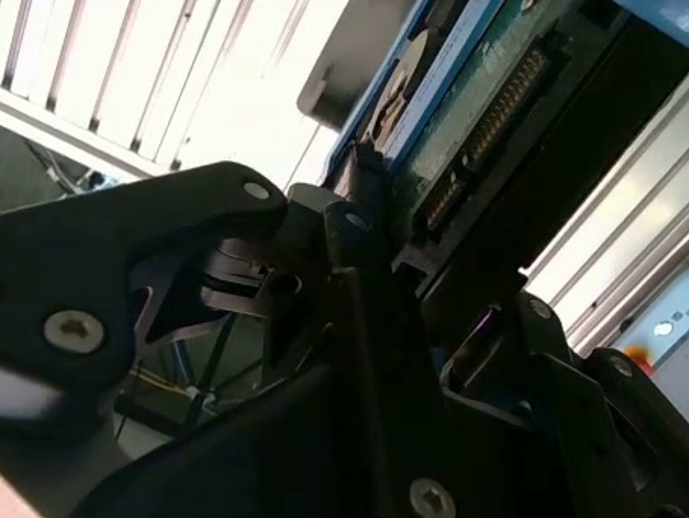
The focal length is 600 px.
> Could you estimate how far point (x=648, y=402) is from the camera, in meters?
0.109 meters or so.
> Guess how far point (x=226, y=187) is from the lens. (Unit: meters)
0.108 meters.
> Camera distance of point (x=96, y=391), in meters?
Maybe 0.066 meters.
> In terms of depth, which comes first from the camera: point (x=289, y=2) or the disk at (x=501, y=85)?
The disk at (x=501, y=85).
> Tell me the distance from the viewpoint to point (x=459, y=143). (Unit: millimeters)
Roughly 124 millimeters.
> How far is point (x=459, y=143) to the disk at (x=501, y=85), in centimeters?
About 1.5 centimeters apart.
